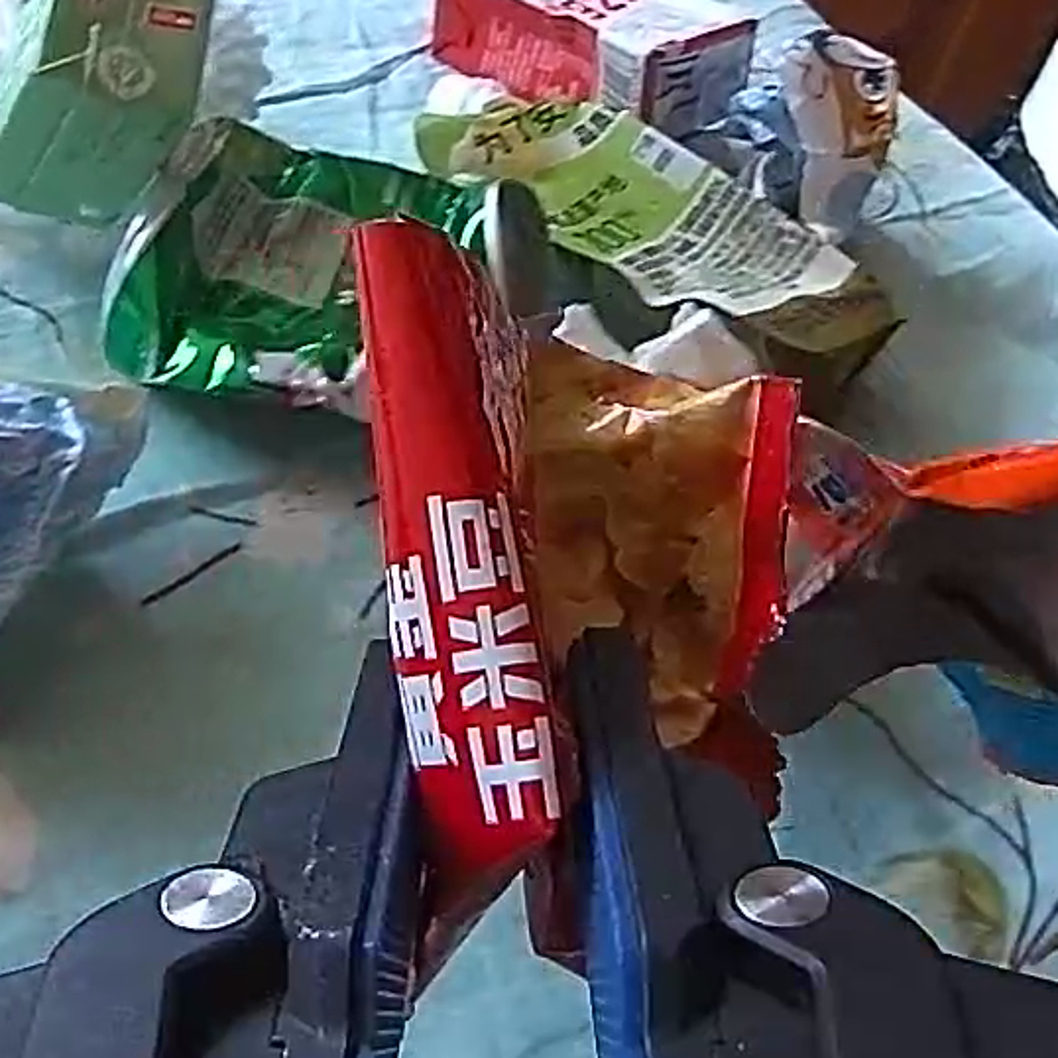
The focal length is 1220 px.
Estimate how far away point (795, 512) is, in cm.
12.9
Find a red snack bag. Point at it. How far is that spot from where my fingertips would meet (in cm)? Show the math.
Where the fingertips would meet: at (481, 678), depth ~ 13.1 cm
Red snack bag: at (494, 760), depth ~ 9.4 cm
Ahead = object depth - fingertip depth = 9.4 - 13.1 = -3.7 cm
Right of the fingertips ~ 0.1 cm
Down from the fingertips ~ -0.3 cm
Total distance = sqrt(ahead**2 + right**2 + down**2) = sqrt((-3.7)**2 + 0.1**2 + (-0.3)**2) = 3.7 cm
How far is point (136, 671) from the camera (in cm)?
19.4
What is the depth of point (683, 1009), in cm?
7.1
